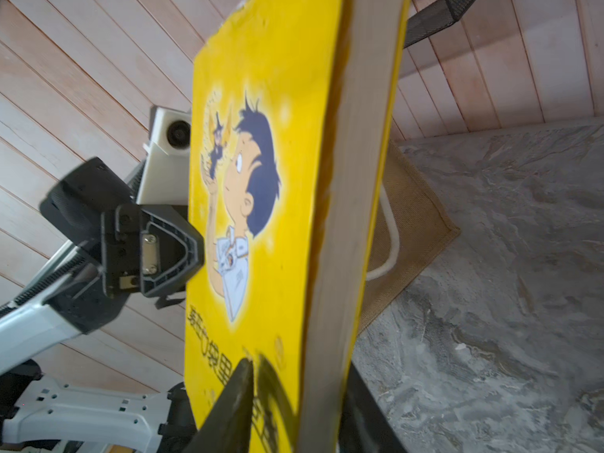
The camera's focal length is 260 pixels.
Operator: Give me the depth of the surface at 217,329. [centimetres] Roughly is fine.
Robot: 14 cm.
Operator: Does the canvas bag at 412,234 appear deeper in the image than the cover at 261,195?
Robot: Yes.
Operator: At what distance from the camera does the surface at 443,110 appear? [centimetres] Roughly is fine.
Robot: 63 cm.
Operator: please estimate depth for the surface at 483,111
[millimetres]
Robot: 565 mm.
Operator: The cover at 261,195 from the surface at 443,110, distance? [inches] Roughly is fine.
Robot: 27 in.
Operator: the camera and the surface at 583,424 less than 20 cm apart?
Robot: No.
